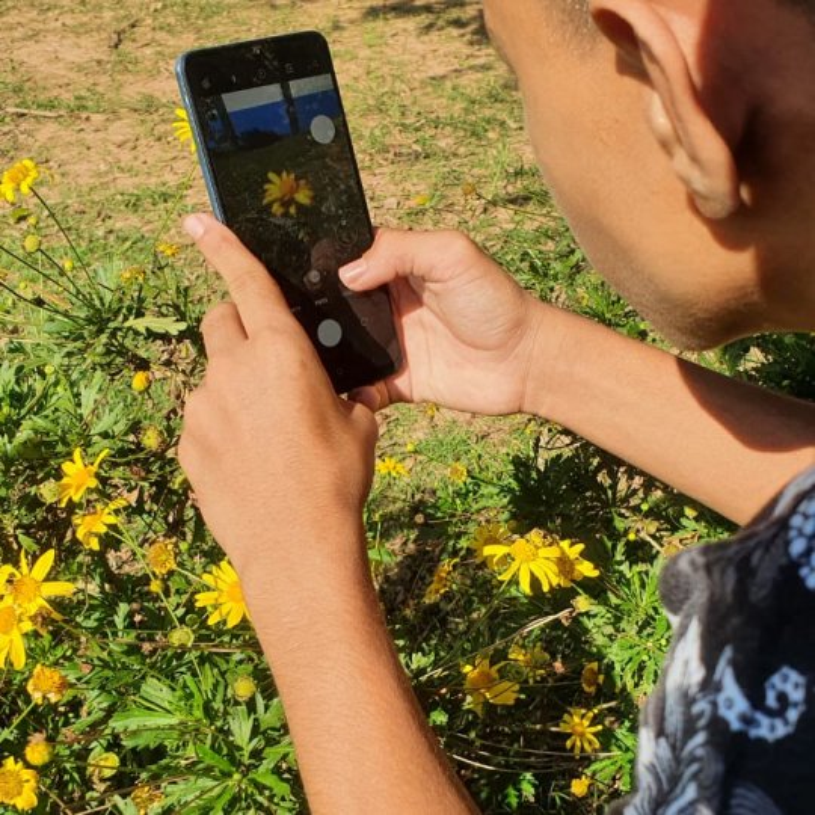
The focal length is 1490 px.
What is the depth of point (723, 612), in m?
0.46
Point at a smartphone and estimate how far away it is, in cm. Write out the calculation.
Position in the image: (293, 189)
Edges: (236, 44), (369, 382)
Size in pixels = √((369 - 236)² + (382 - 44)²) = 363 px
Real size ≈ 15.2 cm
Distance from the camera = focal length × real size / size in pixels = 1490 × 15.2 / 363 = 62.4 cm
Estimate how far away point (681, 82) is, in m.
0.41
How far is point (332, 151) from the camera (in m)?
0.64
